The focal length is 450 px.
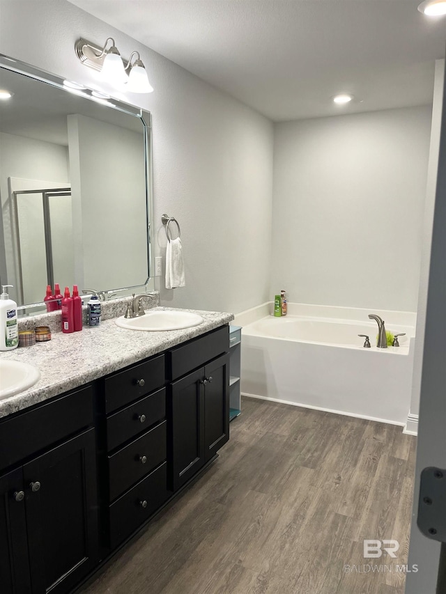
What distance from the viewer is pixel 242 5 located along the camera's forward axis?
2.07 meters

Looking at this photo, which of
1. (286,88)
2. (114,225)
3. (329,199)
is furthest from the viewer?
(329,199)

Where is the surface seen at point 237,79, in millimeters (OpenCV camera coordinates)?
(101, -1468, 3004)

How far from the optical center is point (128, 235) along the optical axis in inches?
99.8

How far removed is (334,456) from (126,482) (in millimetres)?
1397

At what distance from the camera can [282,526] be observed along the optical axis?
2031 millimetres

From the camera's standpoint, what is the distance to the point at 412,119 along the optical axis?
3.68 metres

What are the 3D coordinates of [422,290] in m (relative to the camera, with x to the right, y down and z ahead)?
(1.28, -0.04, 2.85)

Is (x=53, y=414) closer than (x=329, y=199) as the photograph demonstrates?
Yes

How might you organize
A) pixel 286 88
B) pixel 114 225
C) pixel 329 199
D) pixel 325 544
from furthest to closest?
pixel 329 199, pixel 286 88, pixel 114 225, pixel 325 544

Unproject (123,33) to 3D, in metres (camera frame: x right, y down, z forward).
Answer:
(-0.52, -1.38, 2.33)

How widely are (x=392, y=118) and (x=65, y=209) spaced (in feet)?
9.59

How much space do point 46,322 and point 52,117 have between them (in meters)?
0.93

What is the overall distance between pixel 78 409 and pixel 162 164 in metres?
1.71

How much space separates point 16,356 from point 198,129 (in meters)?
2.03

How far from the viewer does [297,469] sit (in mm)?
2516

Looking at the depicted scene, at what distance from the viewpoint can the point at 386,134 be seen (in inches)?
149

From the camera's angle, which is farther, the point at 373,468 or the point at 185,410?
the point at 373,468

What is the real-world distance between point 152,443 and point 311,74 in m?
2.47

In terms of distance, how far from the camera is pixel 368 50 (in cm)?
253

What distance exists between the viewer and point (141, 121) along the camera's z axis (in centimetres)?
252

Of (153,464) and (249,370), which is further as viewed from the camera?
(249,370)

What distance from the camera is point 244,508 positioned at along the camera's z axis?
84.8 inches
